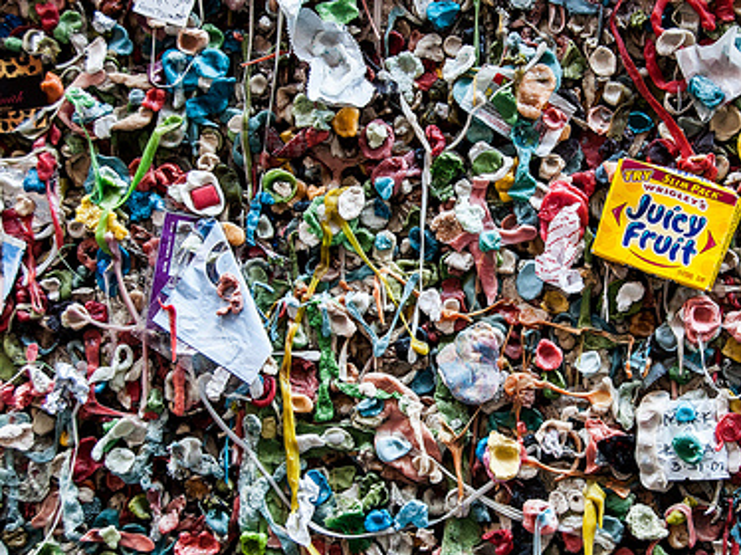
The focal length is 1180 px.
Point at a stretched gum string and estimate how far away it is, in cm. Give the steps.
Pixel: (288, 371)
Edge pixels: (290, 510), (325, 222)
Size in the image = √((325 - 290)² + (510 - 222)²) = 290 px
True size ≈ 19.5 cm
Depth = focal length × true size / size in the image = 1180 × 19.5 / 290 = 79.3 cm
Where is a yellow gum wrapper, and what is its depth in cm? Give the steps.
Pixel: (666, 222)
Edge pixels: (603, 209), (732, 238)
Size in the image = √((732 - 603)² + (238 - 209)²) = 132 px
True size ≈ 8.7 cm
Depth = focal length × true size / size in the image = 1180 × 8.7 / 132 = 77.8 cm
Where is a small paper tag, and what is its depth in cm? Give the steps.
Pixel: (674, 431)
Edge pixels: (648, 395), (704, 478)
Size in the image = √((704 - 648)² + (478 - 395)²) = 100 px
True size ≈ 6.7 cm
Depth = focal length × true size / size in the image = 1180 × 6.7 / 100 = 79.1 cm
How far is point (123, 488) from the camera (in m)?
0.813
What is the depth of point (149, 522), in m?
0.812
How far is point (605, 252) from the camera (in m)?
0.784
